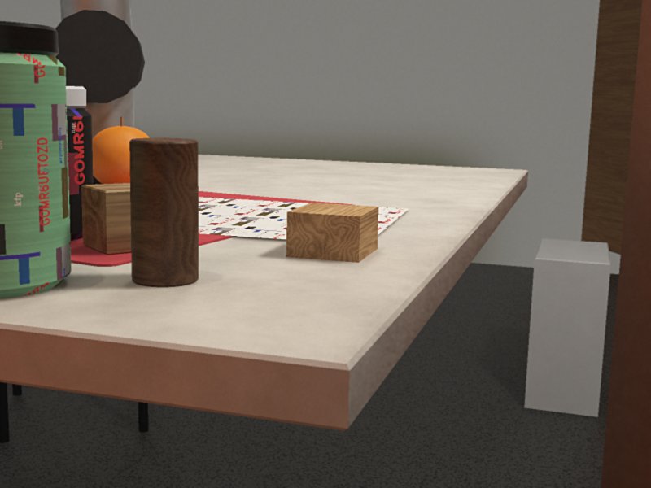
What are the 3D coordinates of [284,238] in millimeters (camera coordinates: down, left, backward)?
(-4, 30, -614)

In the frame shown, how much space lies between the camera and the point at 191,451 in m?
2.306

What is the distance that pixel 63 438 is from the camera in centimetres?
237.2

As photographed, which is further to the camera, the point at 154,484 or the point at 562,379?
the point at 562,379

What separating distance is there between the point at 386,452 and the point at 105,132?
65.19 inches

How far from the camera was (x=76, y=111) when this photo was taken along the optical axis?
0.574 m

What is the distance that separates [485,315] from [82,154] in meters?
3.415

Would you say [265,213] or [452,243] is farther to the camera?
[265,213]

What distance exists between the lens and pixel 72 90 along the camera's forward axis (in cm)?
57.0

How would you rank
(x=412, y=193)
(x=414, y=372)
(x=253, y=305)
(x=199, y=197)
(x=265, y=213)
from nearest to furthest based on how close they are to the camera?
1. (x=253, y=305)
2. (x=265, y=213)
3. (x=199, y=197)
4. (x=412, y=193)
5. (x=414, y=372)

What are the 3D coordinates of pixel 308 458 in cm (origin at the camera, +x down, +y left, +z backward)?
(58.1, 4.5, -228.3)

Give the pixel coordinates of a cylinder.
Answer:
[164,211]

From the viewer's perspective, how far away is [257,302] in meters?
0.432

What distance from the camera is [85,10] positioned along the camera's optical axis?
91.6 centimetres

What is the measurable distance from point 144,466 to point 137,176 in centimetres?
190.0

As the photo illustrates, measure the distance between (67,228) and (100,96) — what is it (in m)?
0.516

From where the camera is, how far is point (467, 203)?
864 mm

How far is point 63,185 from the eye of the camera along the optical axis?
0.444 meters
